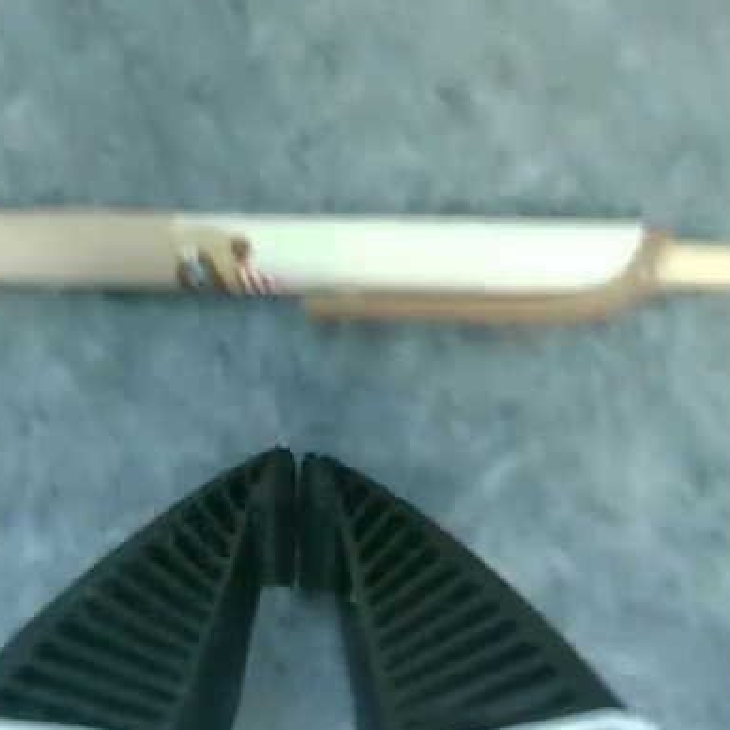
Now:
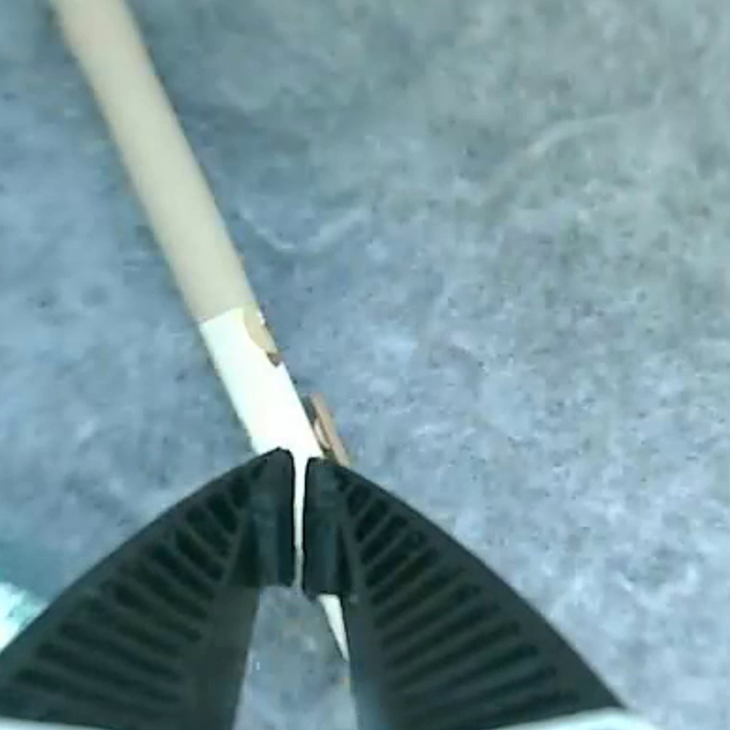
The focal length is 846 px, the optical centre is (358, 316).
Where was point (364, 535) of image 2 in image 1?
on the gripper
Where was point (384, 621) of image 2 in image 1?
on the gripper
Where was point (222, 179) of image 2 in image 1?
hidden
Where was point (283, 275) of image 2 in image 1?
hidden
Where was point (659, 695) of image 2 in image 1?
out of view
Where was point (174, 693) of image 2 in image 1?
on the gripper
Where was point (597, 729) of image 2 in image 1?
on the gripper
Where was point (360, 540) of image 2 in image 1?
on the gripper
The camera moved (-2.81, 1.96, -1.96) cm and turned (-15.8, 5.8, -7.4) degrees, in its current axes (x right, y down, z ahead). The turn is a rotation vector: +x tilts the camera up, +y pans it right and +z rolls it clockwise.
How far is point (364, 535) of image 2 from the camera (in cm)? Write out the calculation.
Match in image 1: it moves with the camera, so can't triangulate
Depth ≈ 11.1 cm
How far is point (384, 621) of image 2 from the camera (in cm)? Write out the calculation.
Match in image 1: it moves with the camera, so can't triangulate
Depth ≈ 9.4 cm
